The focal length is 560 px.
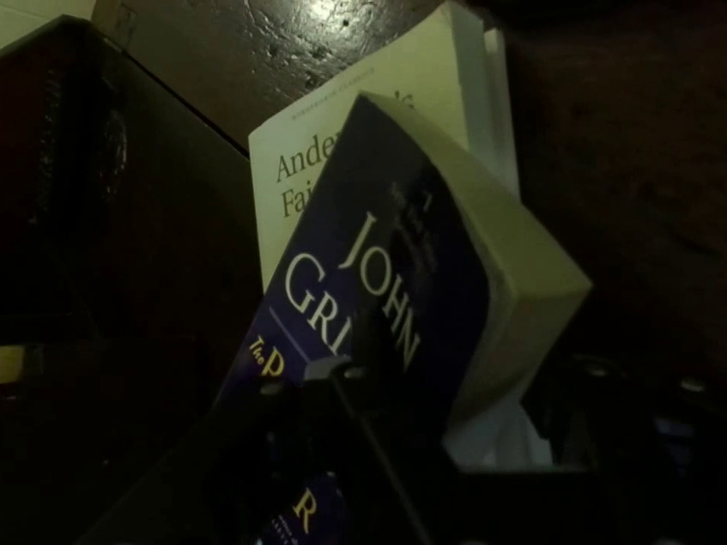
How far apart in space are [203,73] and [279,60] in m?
0.084

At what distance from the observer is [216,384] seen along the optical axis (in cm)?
34.2

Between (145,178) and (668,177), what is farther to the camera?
(145,178)

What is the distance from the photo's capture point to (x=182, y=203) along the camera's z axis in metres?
0.376

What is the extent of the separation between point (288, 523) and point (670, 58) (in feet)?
0.634

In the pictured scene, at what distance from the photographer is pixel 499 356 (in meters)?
0.130

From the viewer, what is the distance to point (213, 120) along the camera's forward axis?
351mm

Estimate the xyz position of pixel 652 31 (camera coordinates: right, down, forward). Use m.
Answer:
(0.087, -0.073, 0.172)

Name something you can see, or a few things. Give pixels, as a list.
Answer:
- blue book (403, 264)

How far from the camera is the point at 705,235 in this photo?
0.520 ft

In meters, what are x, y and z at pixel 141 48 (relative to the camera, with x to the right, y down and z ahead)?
(-0.174, -0.176, 0.433)

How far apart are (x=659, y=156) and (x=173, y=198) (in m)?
0.312

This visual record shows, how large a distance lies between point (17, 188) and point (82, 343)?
1.094ft

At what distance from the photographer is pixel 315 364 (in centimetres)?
14.3

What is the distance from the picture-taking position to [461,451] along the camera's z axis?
14.7cm

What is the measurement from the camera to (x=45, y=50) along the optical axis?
508 millimetres

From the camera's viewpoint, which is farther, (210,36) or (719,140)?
(210,36)

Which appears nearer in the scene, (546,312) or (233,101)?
(546,312)
